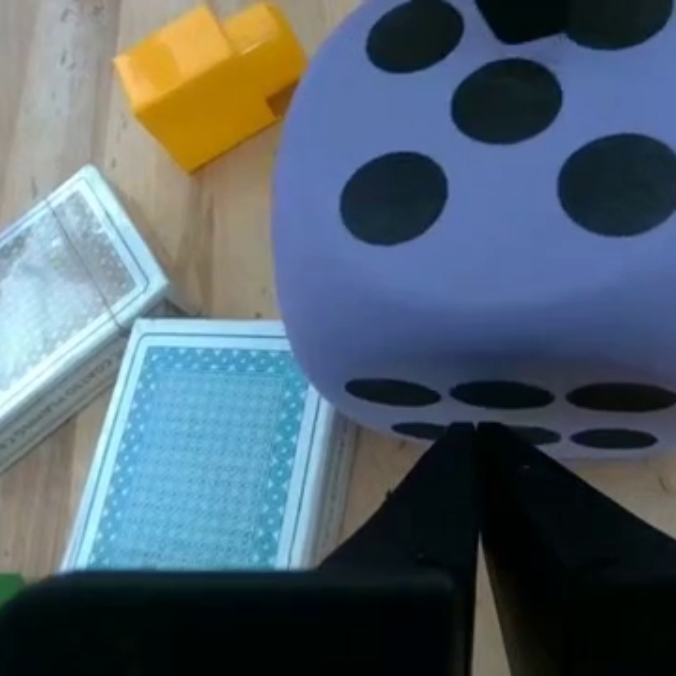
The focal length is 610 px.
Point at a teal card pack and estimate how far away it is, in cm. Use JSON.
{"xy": [213, 496], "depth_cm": 14.7}
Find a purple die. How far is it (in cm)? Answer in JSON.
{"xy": [530, 184], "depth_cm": 8.3}
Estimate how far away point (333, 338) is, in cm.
9.1
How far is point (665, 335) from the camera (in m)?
0.077
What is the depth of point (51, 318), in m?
0.182
